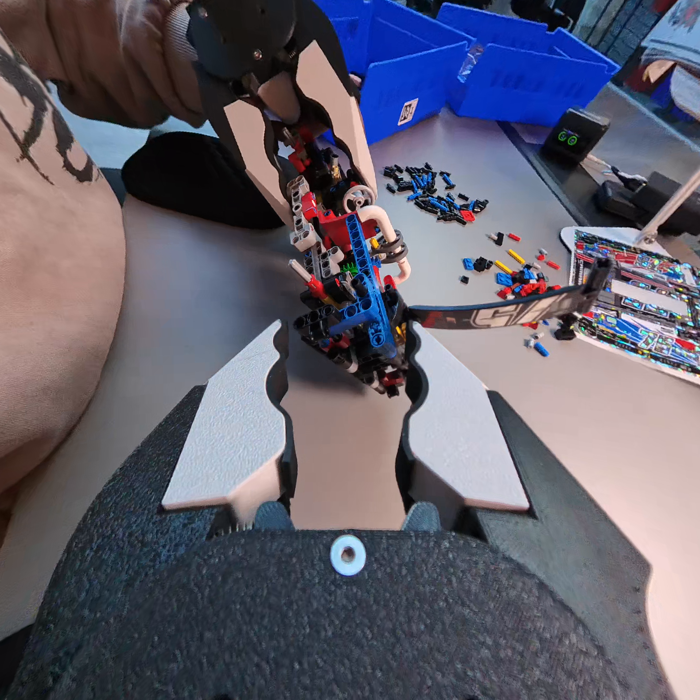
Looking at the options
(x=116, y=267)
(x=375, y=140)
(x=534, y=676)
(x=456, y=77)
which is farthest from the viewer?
(x=456, y=77)

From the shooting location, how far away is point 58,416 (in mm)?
178

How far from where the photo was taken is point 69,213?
0.21 metres

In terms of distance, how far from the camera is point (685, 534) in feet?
0.72

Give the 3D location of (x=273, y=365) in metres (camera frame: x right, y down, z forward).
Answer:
(-0.026, 0.005, 0.101)

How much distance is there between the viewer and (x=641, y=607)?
0.18 metres

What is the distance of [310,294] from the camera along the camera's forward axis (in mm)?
172

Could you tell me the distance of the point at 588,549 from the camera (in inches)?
2.13

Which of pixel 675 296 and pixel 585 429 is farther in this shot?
pixel 675 296

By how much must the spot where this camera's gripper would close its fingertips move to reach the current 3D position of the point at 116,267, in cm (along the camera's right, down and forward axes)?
(-19.4, -5.4, 9.1)

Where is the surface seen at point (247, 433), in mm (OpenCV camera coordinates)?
(-27, 22, 76)

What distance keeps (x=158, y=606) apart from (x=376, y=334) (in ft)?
0.39

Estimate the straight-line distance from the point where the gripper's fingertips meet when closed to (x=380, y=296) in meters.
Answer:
0.02

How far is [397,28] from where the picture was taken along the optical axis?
508 mm

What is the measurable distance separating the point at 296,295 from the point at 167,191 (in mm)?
177

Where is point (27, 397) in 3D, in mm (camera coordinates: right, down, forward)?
(-171, 26, 156)

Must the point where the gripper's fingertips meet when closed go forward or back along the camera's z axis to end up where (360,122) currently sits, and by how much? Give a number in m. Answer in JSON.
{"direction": "forward", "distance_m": 0.055}

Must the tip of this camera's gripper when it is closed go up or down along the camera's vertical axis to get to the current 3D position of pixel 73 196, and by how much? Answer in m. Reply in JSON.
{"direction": "up", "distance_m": 0.099}

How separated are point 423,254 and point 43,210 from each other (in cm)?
31.7

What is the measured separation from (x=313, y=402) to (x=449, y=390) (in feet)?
0.50

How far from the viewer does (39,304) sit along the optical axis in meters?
0.17

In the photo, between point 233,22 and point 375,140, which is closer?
point 233,22

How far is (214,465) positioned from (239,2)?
279 mm

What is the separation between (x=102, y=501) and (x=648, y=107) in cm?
545.0

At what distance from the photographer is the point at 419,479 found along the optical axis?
71 mm

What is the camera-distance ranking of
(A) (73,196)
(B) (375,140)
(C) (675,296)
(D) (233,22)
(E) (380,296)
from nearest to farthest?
1. (E) (380,296)
2. (D) (233,22)
3. (A) (73,196)
4. (C) (675,296)
5. (B) (375,140)

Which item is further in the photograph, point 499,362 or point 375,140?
point 375,140
